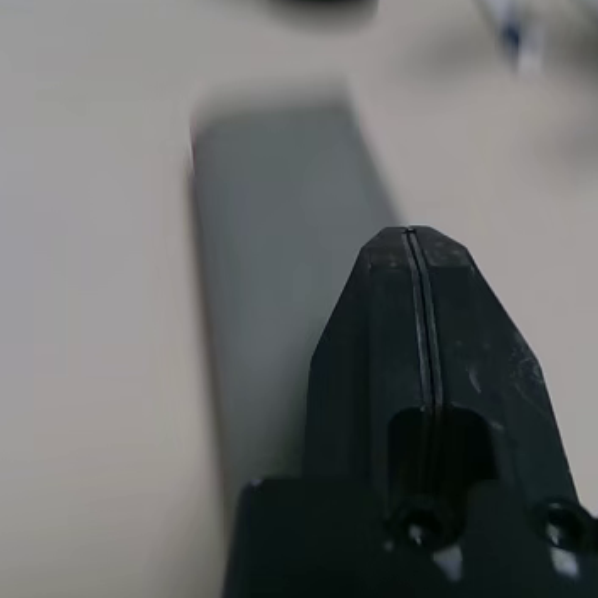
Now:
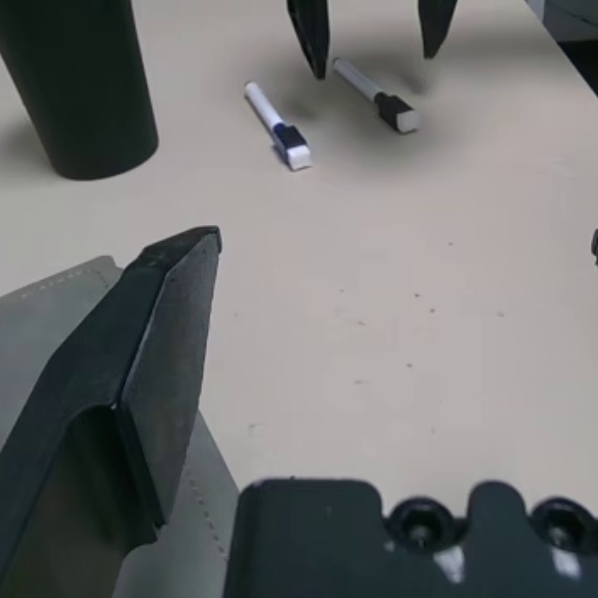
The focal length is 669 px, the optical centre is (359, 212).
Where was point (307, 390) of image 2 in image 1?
[527, 291]
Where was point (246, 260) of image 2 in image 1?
[466, 139]
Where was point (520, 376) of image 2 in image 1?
out of view
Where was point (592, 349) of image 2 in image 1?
out of view
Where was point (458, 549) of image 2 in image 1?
on the gripper
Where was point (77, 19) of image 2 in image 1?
out of view
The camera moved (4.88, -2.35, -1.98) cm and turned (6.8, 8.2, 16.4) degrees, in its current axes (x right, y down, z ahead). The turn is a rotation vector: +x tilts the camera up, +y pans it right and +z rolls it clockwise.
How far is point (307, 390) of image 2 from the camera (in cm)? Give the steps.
Match in image 1: (527, 291)
Lens distortion: small
With the camera's turn undone = (527, 291) rotated by (-6.8, -8.2, -16.4) degrees = (458, 332)
Shift in x = 458 - 307 = 151 px
Pixels from centre = 458 - 359 = 99 px
Depth = (focal length * move right - pixels from centre * move ahead) / shift = (669 * 4.88 - 99 * (-1.98)) / 151 = (3264.72 - (-196.02)) / 151 = 3460.74 / 151 = 22.9 cm
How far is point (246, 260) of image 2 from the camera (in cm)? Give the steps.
Match in image 1: (466, 139)
Lens distortion: small
With the camera's turn undone = (466, 139) rotated by (-6.8, -8.2, -16.4) degrees = (357, 205)
Shift in x = 357 - 246 = 111 px
Pixels from centre = 357 - 359 = -2 px
Depth = (focal length * move right - pixels from centre * move ahead) / shift = (669 * 4.88 - (-2) * (-1.98)) / 111 = (3264.72 - 3.96) / 111 = 3260.76 / 111 = 29.4 cm
